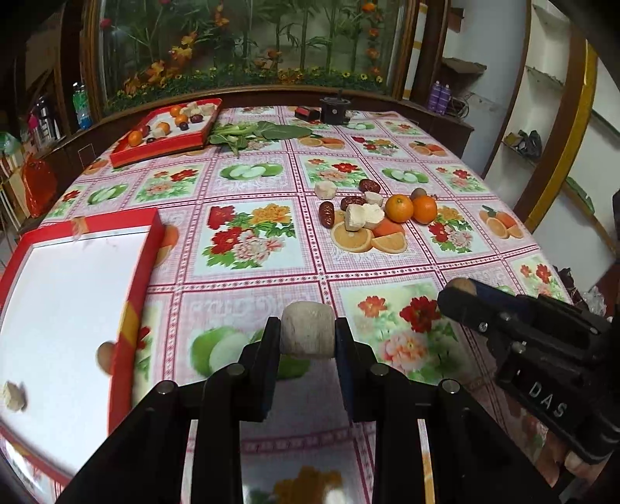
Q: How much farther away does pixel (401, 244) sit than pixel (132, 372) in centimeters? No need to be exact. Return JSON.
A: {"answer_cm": 10}
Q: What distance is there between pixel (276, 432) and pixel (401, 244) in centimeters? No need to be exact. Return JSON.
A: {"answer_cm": 18}
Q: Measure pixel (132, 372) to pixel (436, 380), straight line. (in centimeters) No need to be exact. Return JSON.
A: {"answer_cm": 19}
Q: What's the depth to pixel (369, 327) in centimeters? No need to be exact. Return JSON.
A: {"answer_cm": 15}
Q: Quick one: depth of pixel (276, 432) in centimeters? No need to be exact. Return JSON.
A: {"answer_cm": 10}
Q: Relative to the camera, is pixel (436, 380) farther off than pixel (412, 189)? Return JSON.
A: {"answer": false}
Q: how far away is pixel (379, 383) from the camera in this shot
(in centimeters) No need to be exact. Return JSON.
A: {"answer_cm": 7}
